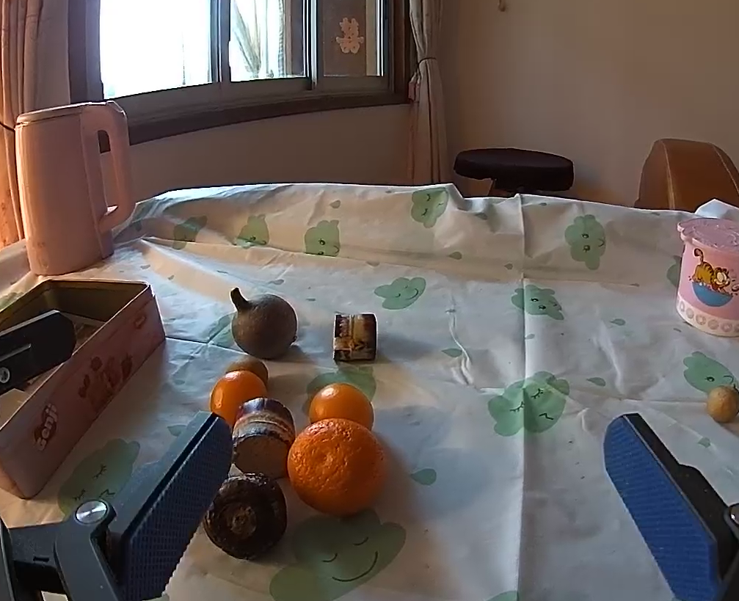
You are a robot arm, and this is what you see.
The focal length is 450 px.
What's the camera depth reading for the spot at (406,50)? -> About 7.3 feet
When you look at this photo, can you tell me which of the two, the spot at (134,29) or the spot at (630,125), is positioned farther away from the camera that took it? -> The spot at (630,125)
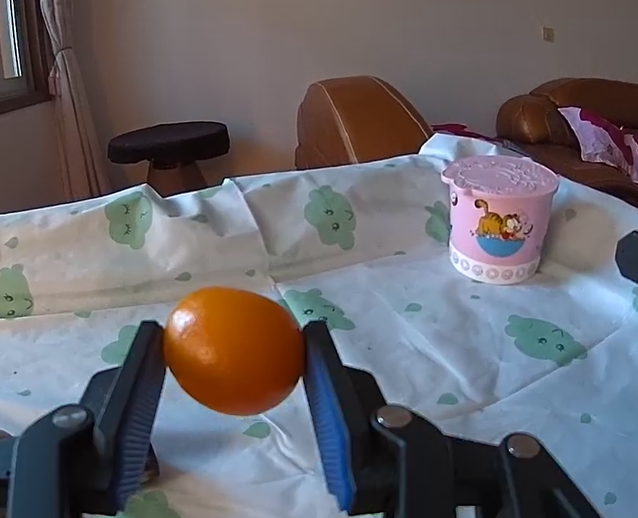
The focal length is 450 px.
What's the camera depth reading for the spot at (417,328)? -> About 1.0 feet
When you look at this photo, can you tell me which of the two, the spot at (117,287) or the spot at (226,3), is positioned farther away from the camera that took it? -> The spot at (226,3)
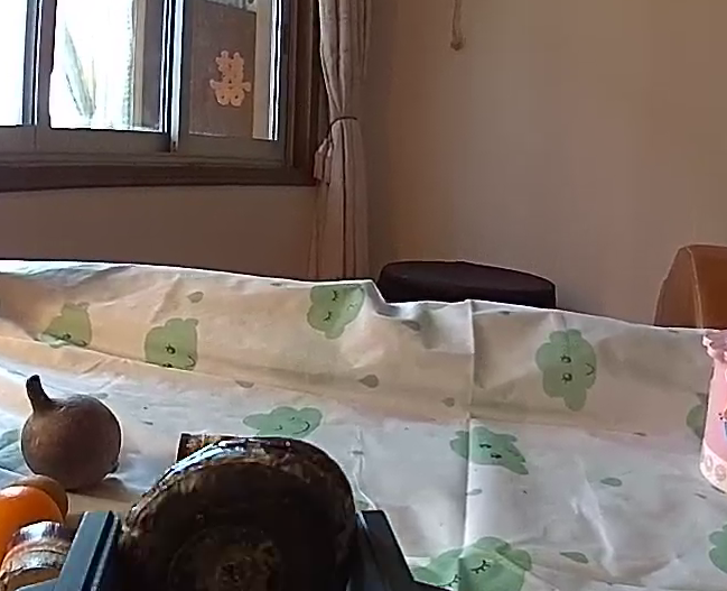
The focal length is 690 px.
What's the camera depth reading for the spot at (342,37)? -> About 7.9 feet
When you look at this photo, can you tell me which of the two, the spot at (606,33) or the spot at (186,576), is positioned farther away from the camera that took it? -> The spot at (606,33)
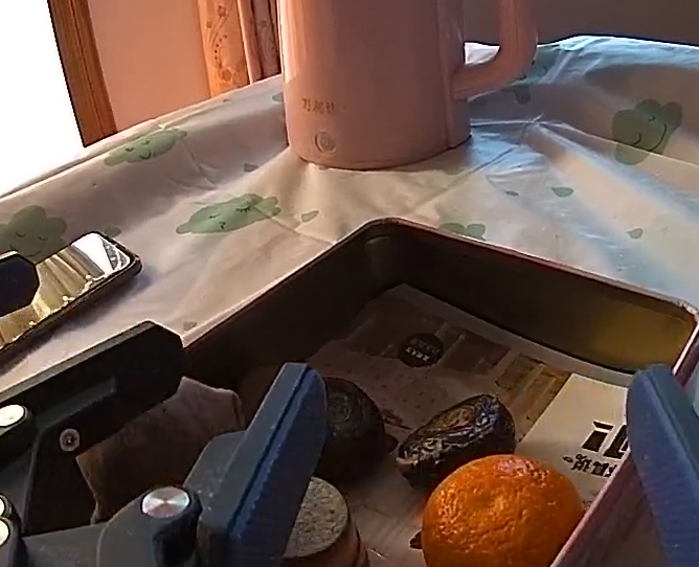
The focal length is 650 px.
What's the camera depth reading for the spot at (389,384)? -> About 0.8 feet
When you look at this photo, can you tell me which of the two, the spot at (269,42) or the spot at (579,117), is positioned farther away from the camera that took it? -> The spot at (269,42)
